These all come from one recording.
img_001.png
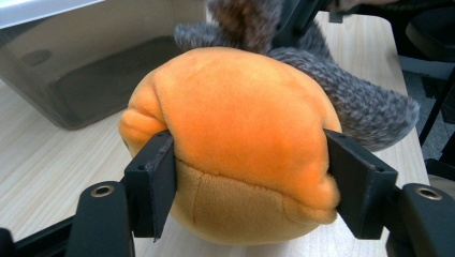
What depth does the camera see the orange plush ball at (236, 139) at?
Approx. 8 centimetres.
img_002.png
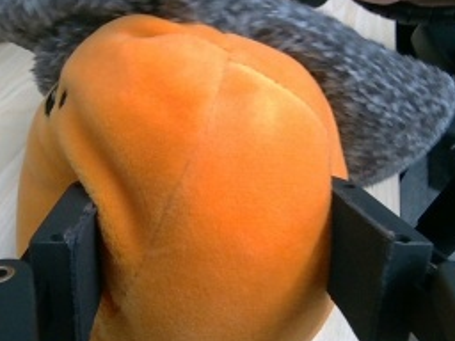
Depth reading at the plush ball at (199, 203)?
Approx. 7 centimetres.
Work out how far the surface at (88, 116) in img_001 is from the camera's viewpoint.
Approx. 25 centimetres.
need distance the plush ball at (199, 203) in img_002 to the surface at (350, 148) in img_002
Approx. 7 centimetres.
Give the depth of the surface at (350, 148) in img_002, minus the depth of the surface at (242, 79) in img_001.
5 centimetres.
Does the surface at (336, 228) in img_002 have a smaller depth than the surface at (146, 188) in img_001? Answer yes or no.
No.
